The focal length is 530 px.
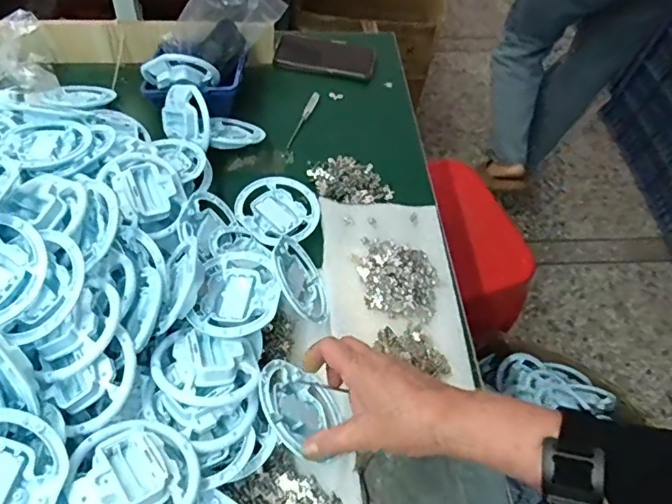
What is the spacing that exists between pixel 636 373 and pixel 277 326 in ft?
4.449

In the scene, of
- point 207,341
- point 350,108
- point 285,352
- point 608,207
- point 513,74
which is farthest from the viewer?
point 608,207

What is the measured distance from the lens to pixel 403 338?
1.979ft

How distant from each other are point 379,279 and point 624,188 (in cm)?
169.5

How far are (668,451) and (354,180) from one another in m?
0.476

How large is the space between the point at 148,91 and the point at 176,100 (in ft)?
0.241

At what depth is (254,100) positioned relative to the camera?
2.559 feet

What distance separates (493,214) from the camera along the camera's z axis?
106.8 centimetres

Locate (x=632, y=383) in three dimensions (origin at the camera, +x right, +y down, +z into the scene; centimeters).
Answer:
(80.5, 36.0, 154.3)

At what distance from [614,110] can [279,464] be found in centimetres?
202.7

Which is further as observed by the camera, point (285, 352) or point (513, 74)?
point (513, 74)

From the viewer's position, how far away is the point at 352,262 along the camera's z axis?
66.5 centimetres

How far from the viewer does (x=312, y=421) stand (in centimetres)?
52.1

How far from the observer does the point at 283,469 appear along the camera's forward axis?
49.9 cm

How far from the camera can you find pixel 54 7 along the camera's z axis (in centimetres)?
239.5

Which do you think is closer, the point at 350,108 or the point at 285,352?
the point at 285,352

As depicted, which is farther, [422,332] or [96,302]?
[422,332]

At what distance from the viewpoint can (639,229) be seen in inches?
75.48

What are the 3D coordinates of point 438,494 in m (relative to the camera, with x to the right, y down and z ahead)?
(0.099, 0.237, 0.528)

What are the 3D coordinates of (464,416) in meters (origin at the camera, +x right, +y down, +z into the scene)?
(0.094, 0.122, 0.402)

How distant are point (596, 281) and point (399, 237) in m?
1.302

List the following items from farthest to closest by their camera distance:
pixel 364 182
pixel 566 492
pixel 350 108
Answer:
pixel 350 108 → pixel 364 182 → pixel 566 492

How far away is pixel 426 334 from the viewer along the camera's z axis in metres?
0.622
